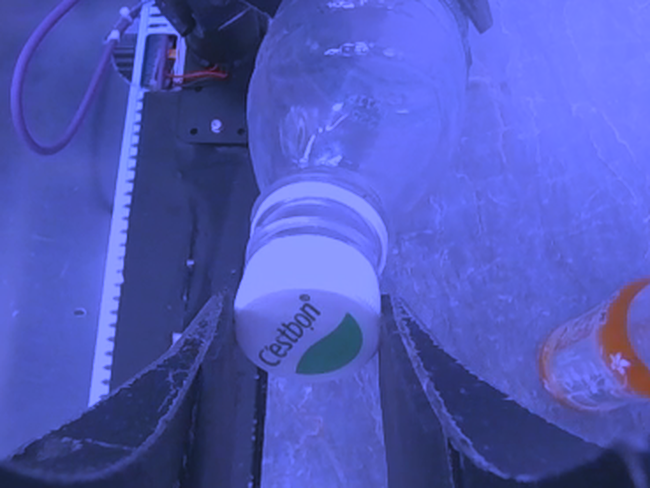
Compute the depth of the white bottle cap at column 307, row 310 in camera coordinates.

5.1 in.

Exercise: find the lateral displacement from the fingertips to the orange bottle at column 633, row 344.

6.2 in to the right.

